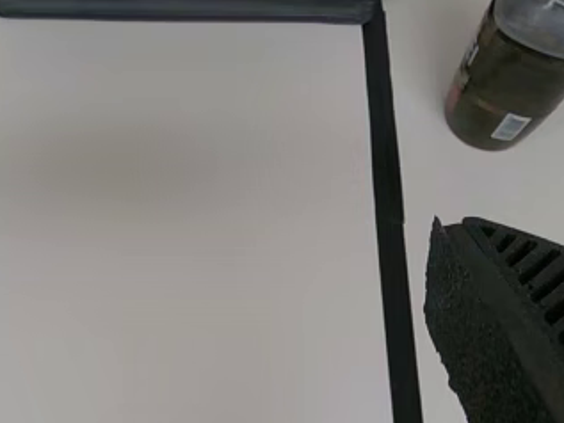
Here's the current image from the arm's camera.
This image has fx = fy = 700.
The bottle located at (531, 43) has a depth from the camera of 39.8cm.
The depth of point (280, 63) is 52.5cm.
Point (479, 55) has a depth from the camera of 43.7cm.
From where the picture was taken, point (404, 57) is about 53.6cm away.
